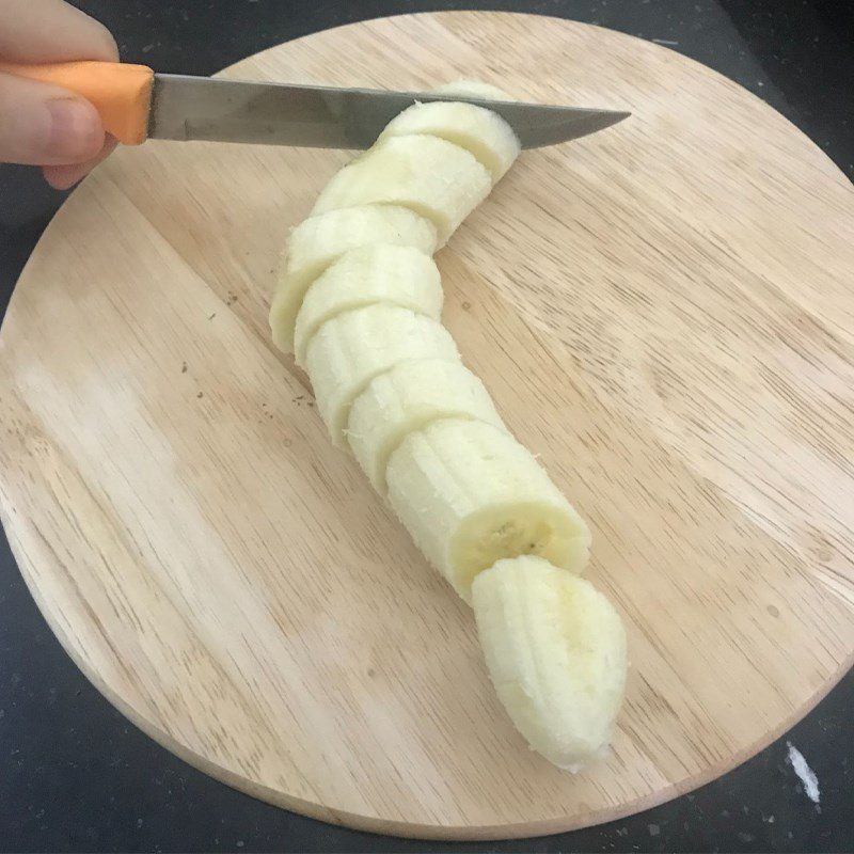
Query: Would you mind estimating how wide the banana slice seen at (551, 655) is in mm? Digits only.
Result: 27
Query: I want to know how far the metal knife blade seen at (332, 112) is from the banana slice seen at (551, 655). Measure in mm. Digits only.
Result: 143
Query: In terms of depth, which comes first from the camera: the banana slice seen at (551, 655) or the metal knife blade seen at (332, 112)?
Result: banana slice
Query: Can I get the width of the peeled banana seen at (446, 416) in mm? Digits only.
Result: 34
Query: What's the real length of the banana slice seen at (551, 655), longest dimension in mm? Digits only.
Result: 41
